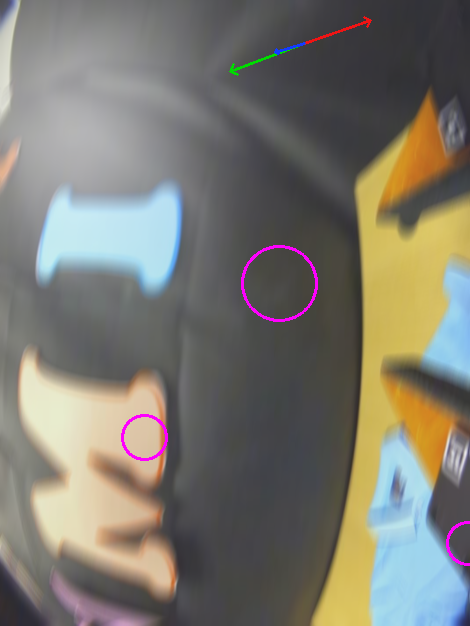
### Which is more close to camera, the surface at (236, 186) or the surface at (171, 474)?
the surface at (171, 474)

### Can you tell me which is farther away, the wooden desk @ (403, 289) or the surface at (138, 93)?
the surface at (138, 93)

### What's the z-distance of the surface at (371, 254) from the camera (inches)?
15.6 inches

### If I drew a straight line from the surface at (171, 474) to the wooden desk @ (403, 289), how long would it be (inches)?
17.0 inches

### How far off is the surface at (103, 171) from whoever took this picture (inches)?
15.4 inches

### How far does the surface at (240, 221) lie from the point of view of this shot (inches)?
16.2 inches

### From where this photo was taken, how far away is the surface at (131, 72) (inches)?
18.0 inches

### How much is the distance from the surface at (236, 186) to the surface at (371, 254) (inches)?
10.8 inches

